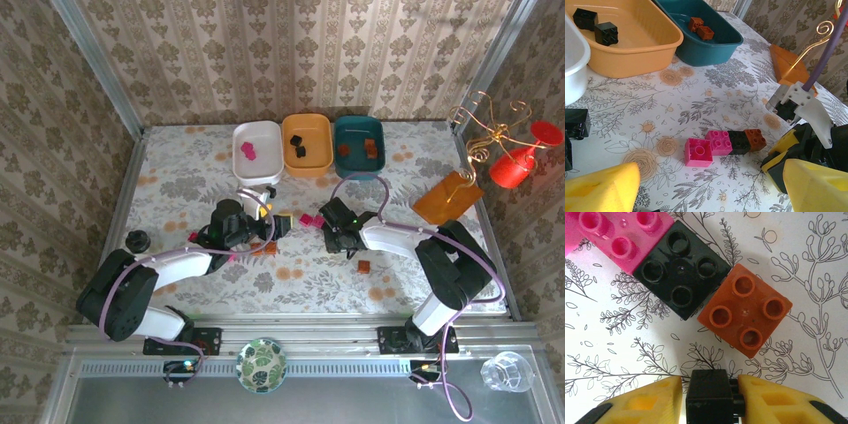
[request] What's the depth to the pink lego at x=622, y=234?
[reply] 0.072 meters
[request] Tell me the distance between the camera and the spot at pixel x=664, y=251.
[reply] 0.074 meters
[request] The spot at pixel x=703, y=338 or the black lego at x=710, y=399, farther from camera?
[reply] The spot at pixel x=703, y=338
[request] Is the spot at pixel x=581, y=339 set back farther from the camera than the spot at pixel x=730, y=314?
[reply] Yes
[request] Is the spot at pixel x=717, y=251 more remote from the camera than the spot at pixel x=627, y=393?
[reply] Yes
